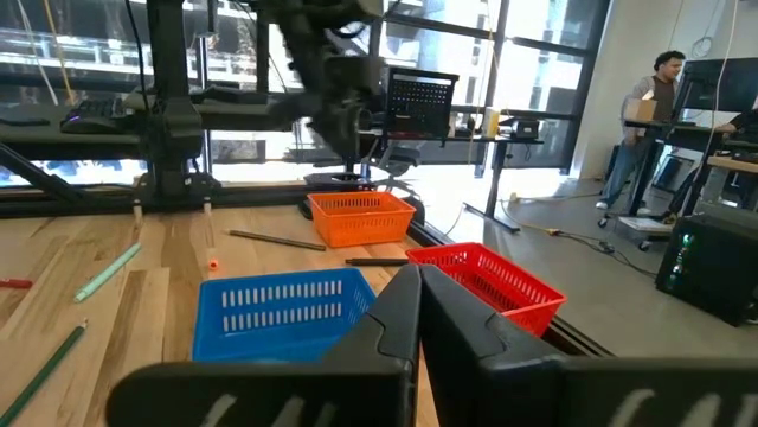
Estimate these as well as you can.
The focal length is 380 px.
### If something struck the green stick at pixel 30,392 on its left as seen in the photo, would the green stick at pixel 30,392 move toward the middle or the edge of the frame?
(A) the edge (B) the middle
(B) the middle

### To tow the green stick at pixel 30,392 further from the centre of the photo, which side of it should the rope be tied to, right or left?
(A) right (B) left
(B) left

